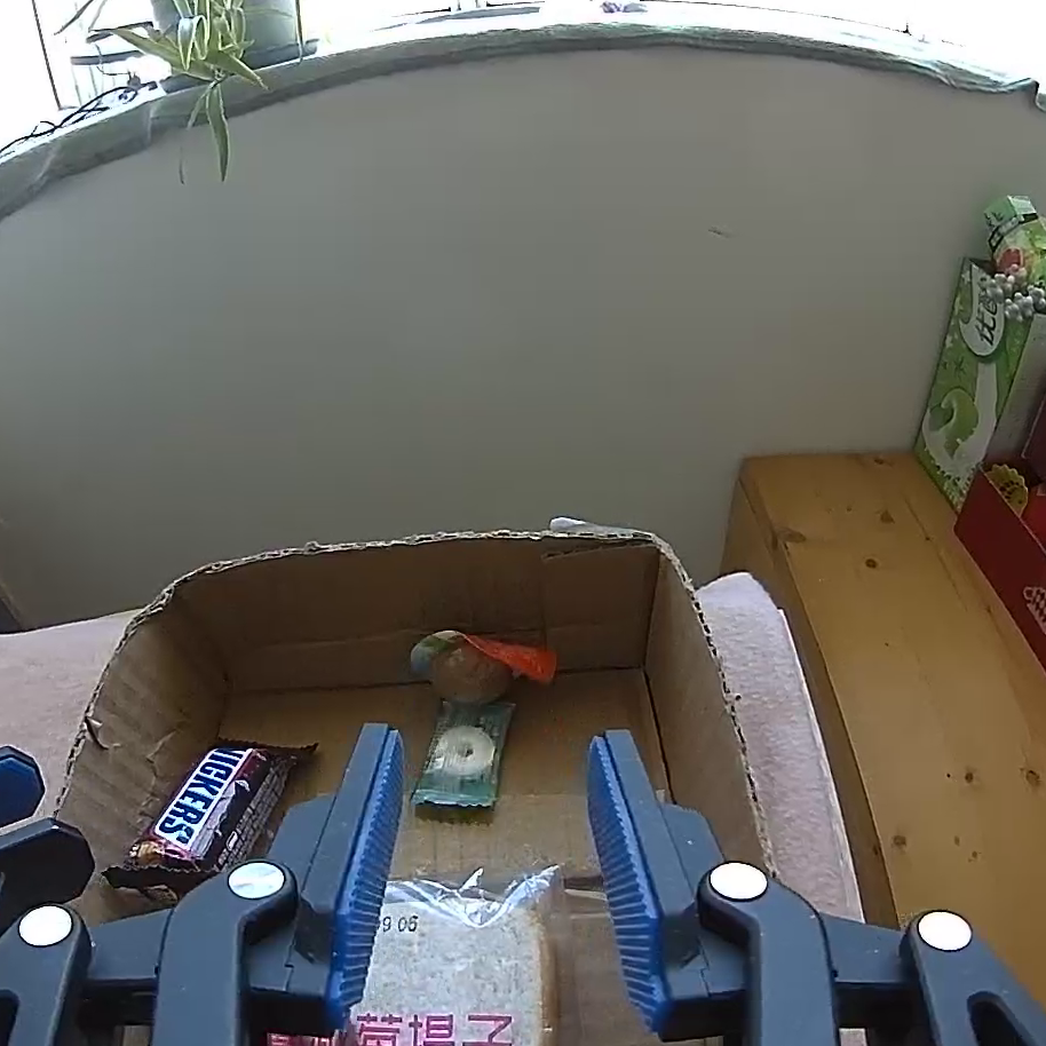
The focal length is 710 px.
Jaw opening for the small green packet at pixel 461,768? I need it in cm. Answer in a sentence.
The estimated width of the small green packet at pixel 461,768 is 2.3 cm.

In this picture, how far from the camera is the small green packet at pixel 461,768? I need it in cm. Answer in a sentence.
In camera coordinates, the small green packet at pixel 461,768 has a depth of 21.4 cm.

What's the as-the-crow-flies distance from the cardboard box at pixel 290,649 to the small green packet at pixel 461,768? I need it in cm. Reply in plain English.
Straight-line distance, the cardboard box at pixel 290,649 to the small green packet at pixel 461,768: 7.6 cm.

